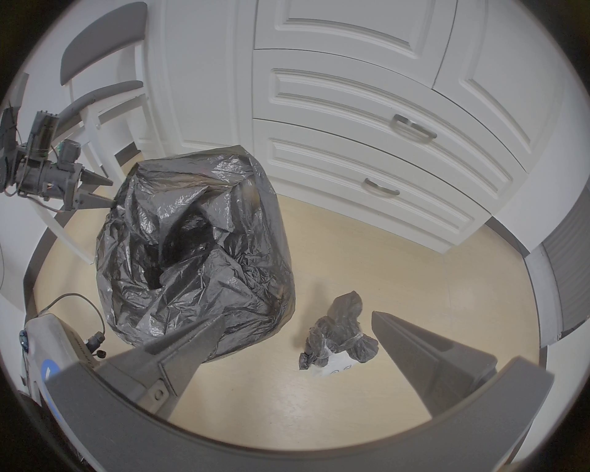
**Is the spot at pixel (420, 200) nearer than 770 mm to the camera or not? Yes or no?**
Yes

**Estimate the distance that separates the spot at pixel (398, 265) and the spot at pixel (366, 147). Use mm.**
373 mm

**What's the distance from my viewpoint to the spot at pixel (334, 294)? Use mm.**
390 mm

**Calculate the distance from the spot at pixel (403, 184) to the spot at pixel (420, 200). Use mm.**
78 mm

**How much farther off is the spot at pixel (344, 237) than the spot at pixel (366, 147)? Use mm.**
157 mm

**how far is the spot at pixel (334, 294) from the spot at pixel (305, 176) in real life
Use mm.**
351 mm

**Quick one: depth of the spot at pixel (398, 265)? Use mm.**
462 mm

